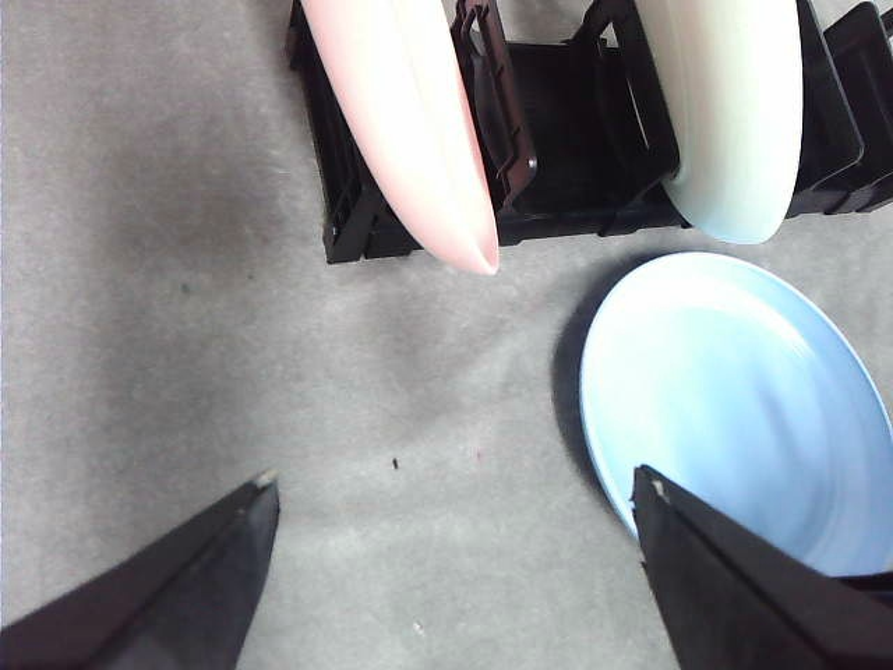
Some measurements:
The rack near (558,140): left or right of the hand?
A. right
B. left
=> A.
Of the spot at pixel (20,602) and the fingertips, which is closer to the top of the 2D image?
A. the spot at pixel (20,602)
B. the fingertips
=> B.
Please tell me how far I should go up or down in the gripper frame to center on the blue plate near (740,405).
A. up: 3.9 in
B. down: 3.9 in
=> B.
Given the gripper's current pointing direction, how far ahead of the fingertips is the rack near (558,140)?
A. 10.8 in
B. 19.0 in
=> A.
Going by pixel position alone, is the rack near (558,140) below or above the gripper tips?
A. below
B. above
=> B.
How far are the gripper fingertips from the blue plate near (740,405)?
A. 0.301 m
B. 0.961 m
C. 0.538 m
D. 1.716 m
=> A.
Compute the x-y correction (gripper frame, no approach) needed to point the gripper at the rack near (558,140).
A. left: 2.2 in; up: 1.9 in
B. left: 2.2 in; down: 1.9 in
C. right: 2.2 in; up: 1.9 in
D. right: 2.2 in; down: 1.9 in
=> C.
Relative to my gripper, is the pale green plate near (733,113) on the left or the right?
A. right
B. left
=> A.
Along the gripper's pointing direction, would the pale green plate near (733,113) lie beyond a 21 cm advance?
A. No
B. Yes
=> A.
